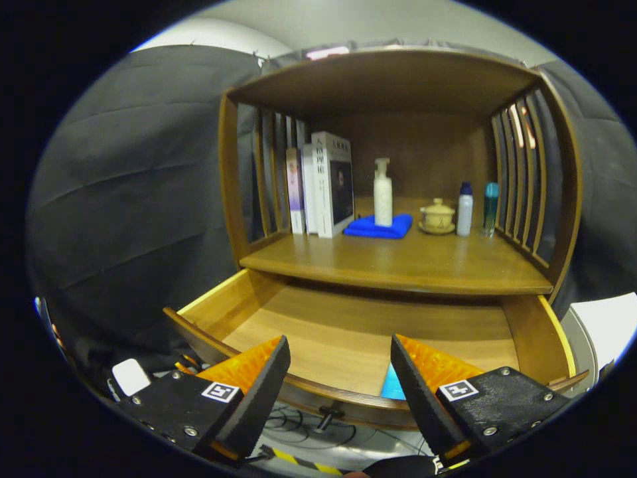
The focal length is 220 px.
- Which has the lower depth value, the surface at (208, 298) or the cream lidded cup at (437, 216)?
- the surface at (208, 298)
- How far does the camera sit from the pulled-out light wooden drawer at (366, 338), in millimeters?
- 297 mm
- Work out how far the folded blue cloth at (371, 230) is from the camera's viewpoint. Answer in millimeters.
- 475 mm
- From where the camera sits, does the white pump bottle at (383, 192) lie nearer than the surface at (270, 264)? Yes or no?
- no
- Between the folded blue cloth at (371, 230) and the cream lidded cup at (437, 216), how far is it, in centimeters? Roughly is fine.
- 16 cm
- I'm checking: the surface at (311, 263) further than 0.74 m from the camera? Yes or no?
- no
